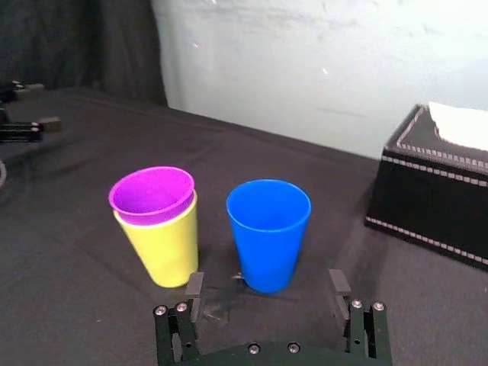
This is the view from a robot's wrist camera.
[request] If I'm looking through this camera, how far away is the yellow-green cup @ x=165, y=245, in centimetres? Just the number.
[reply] 22.7
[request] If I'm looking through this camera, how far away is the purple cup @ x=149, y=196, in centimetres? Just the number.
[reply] 26.3
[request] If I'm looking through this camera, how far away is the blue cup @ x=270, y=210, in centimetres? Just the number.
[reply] 27.1
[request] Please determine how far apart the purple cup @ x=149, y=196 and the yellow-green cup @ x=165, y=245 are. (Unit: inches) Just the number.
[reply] 2.2
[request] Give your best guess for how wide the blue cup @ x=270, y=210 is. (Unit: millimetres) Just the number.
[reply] 55
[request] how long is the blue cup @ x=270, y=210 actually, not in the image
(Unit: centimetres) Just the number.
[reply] 9.2
